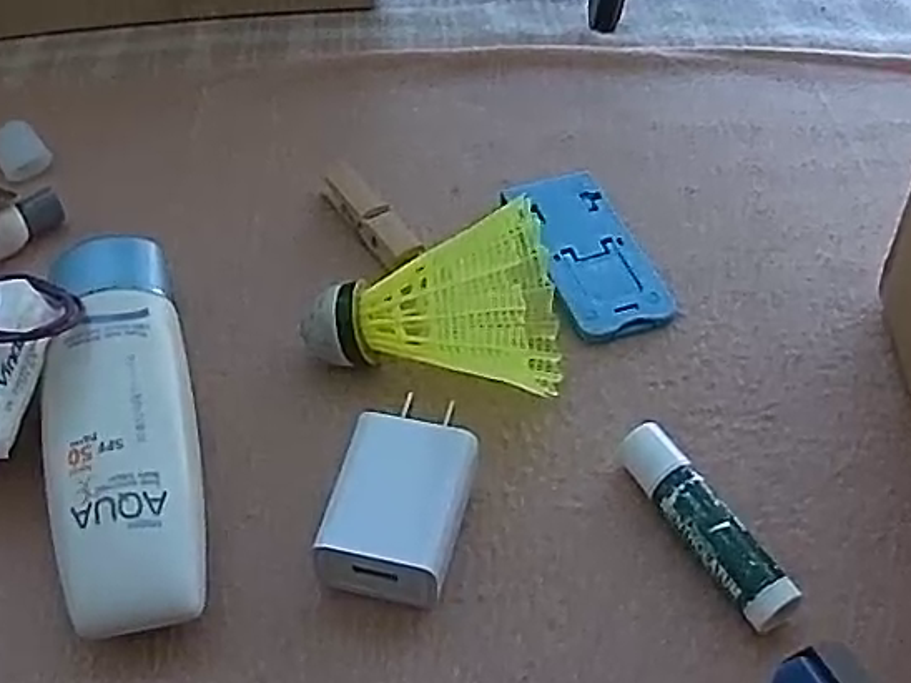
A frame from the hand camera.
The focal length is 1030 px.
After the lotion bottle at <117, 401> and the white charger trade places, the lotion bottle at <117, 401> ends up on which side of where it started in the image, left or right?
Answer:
right
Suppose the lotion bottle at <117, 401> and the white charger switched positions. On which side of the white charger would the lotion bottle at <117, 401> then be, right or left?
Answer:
right
